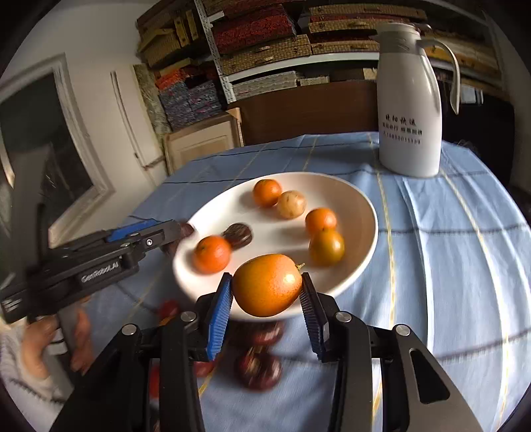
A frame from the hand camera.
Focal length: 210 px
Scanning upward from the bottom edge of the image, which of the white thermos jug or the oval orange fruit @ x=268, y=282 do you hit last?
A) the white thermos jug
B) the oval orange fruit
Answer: A
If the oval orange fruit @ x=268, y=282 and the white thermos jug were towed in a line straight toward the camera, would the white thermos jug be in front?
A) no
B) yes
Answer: A
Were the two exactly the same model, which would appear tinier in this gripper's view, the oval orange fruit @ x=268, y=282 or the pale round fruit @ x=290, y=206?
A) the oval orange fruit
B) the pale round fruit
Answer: B
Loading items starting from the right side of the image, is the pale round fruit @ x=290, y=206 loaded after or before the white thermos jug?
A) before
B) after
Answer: B
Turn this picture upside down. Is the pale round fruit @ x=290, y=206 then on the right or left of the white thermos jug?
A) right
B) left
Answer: A
